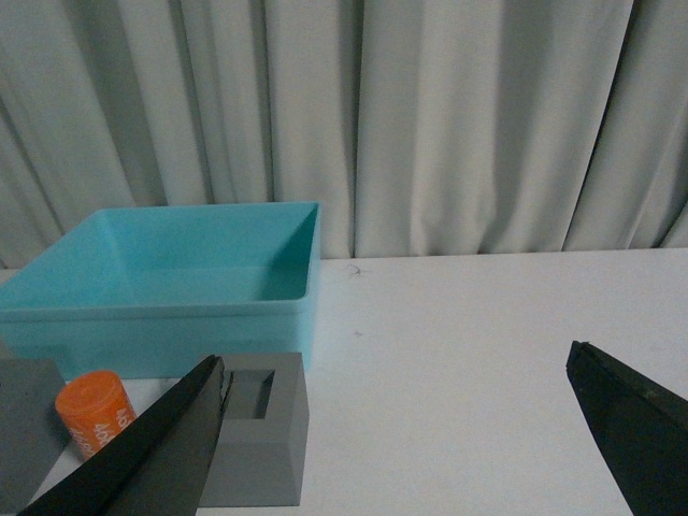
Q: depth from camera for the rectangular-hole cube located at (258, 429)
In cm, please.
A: 29.7 cm
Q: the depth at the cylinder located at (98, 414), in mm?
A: 314 mm
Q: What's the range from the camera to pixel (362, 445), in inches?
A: 14.8 in
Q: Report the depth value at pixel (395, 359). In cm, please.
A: 46.5 cm
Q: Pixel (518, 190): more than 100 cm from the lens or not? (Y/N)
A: N
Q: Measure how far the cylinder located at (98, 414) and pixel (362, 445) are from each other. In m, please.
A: 0.213 m
